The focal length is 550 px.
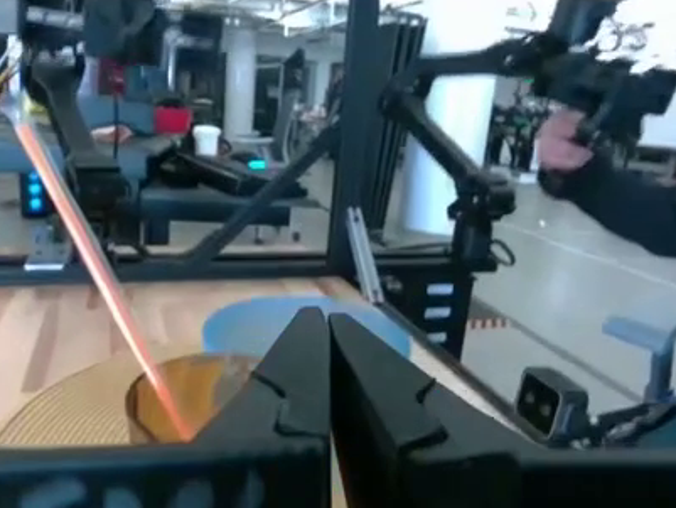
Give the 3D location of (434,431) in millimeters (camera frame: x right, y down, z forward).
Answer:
(11, 20, 64)

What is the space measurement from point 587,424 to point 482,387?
0.099 m

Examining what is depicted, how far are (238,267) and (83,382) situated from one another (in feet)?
1.064

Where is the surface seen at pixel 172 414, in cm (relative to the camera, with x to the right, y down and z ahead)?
(-7.4, 7.2, 24.0)

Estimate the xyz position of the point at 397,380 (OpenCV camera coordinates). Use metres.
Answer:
(0.008, 0.017, 0.077)

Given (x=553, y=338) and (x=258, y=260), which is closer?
(x=258, y=260)

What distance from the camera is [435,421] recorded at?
2.60 inches

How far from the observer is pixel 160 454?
0.035 m

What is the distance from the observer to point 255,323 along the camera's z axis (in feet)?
1.480

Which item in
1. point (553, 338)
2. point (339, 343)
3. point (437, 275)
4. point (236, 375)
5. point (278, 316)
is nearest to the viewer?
point (339, 343)

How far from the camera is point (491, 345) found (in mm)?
1671

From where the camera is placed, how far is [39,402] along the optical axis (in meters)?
0.418

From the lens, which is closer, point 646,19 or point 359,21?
point 359,21

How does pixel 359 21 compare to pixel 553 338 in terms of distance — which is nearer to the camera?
pixel 359 21

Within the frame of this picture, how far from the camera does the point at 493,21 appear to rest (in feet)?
8.898

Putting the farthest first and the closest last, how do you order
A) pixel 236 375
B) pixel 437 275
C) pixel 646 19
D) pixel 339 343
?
pixel 646 19
pixel 437 275
pixel 236 375
pixel 339 343

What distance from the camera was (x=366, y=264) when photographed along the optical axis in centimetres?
74.5

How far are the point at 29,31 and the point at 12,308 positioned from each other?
0.997 feet

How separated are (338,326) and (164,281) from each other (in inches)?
25.80

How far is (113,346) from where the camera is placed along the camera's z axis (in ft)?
1.733

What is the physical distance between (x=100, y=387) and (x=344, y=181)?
0.439 m

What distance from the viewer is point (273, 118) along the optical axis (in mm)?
3306

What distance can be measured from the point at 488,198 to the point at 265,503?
0.751 meters
